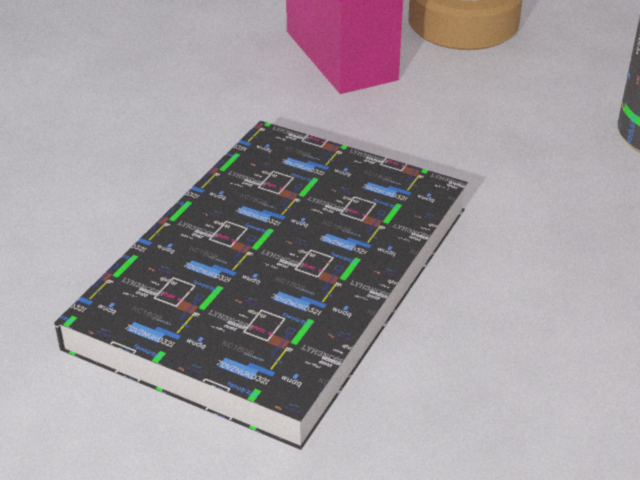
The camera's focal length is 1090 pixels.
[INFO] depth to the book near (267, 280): 614mm
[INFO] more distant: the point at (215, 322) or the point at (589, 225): The point at (589, 225)
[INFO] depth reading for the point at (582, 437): 556mm
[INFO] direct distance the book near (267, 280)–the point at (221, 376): 76mm
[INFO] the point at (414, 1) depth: 857mm
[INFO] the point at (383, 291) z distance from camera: 607mm
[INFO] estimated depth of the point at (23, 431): 559mm
